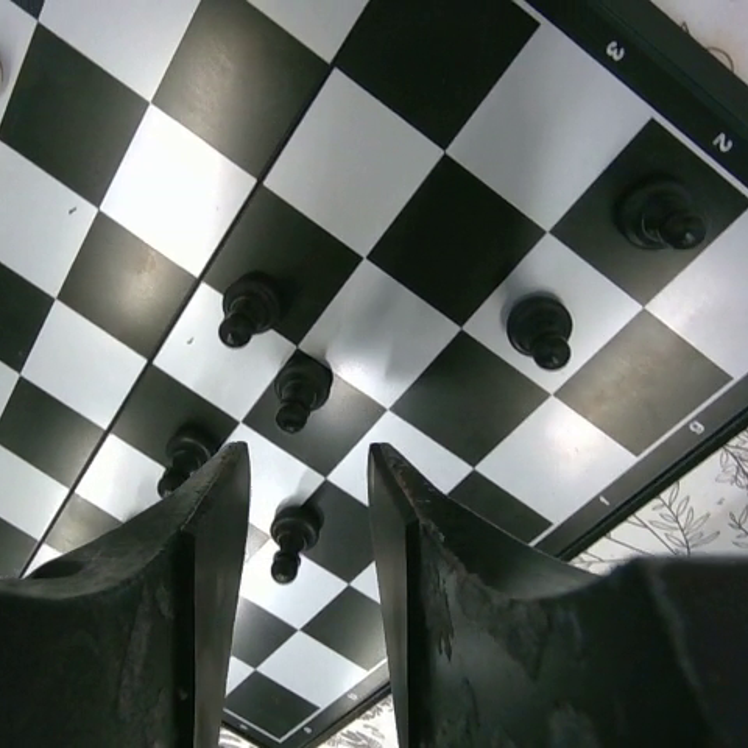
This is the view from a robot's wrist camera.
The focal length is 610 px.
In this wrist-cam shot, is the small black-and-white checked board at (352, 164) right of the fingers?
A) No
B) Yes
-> B) Yes
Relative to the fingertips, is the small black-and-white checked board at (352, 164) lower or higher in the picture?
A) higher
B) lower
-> A) higher
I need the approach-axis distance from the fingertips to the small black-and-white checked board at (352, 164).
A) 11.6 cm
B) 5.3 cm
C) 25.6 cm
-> B) 5.3 cm
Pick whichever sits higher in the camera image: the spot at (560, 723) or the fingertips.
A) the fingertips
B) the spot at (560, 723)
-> A) the fingertips
